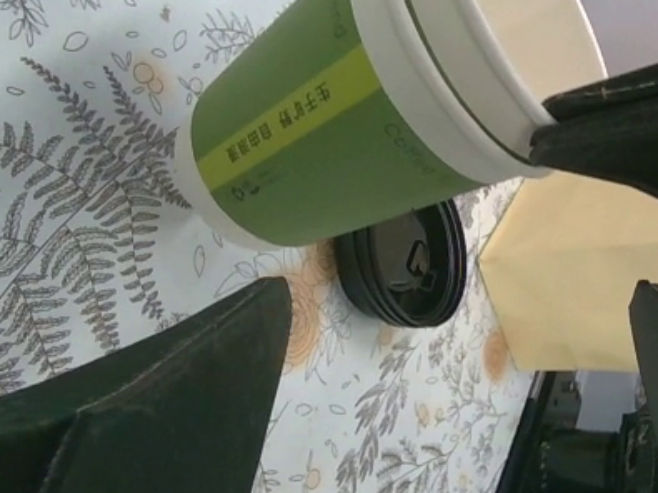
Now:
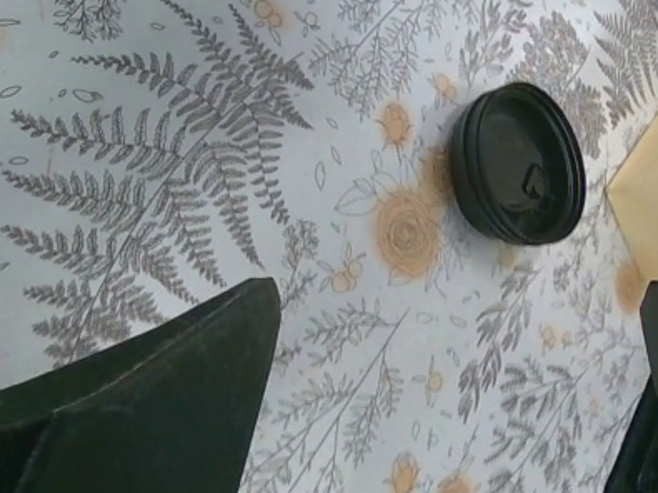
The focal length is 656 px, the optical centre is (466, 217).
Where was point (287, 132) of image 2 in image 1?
[164, 213]
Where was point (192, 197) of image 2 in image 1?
[49, 295]
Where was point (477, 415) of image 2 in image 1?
out of view
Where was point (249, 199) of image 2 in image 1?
[117, 292]
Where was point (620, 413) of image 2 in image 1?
[486, 485]
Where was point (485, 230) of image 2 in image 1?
[368, 310]
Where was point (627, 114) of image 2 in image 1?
[496, 184]
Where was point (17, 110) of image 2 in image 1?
out of view
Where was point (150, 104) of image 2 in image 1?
[1, 184]
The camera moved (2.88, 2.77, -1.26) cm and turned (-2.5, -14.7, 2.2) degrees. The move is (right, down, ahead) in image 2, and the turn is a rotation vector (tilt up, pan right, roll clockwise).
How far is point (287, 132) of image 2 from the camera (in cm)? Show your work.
Match in image 1: (164, 213)
Lens distortion: small
With the camera's turn undone = (164, 213) rotated by (2.5, 14.7, -2.2) degrees = (349, 193)
Disparity in x = 349 - 287 = 62 px
Pixels from centre = 349 - 466 = -117 px
Depth = (focal length * move right - pixels from centre * move ahead) / disparity = (656 * 2.88 - (-117) * (-1.26)) / 62 = (1889.28 - 147.42) / 62 = 1741.86 / 62 = 28.1 cm
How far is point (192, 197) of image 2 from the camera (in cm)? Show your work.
Match in image 1: (49, 295)
Lens distortion: small
With the camera's turn undone = (49, 295) rotated by (2.5, 14.7, -2.2) degrees = (260, 270)
Disparity in y = 270 - 197 = 73 px
Pixels from centre = 270 - 217 = 53 px
Depth = (focal length * move down - pixels from centre * move ahead) / disparity = (656 * 2.77 - 53 * (-1.26)) / 73 = (1817.12 - (-66.78)) / 73 = 1883.9 / 73 = 25.8 cm
